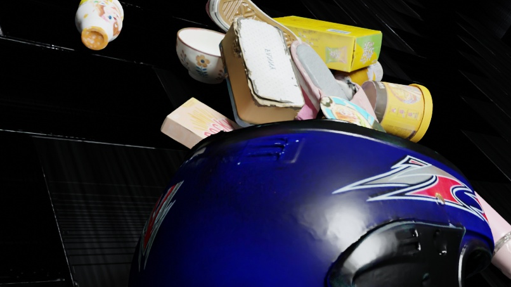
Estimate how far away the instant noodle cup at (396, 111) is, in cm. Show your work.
Edge pixels: (367, 96), (431, 96)
Real span ≈ 12.3 cm
Span in pixels = 431 - 367 = 64 px
Focal length ≈ 580 px
Depth = focal length * real span / span in pixels = 580 * 12.3 / 64 = 111.5 cm
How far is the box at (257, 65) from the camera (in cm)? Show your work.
Edge pixels: (250, 18), (270, 123)
Real span ≈ 15.3 cm
Span in pixels = sqrt((270 - 250)^2 + (123 - 18)^2) = 107 px
Depth = focal length * real span / span in pixels = 580 * 15.3 / 107 = 82.9 cm
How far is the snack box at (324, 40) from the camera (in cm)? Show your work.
Edge pixels: (274, 19), (382, 39)
Real span ≈ 21.8 cm
Span in pixels = sqrt((382 - 274)^2 + (39 - 19)^2) = 110 px
Depth = focal length * real span / span in pixels = 580 * 21.8 / 110 = 114.9 cm
